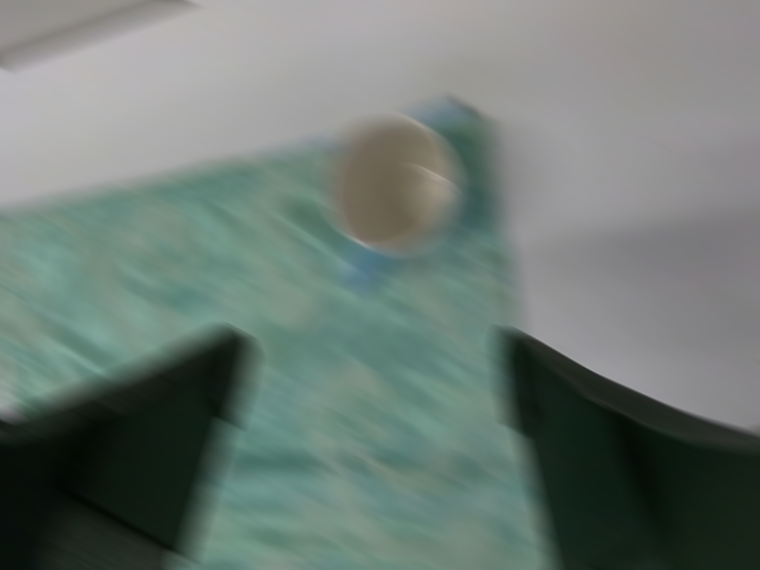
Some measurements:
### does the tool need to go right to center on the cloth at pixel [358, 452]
No

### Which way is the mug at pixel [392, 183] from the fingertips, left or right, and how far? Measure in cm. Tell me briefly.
Approximately 0.6 centimetres right.

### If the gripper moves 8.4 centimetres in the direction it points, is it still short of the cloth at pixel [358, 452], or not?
No

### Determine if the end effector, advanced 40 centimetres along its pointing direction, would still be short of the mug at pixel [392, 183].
No

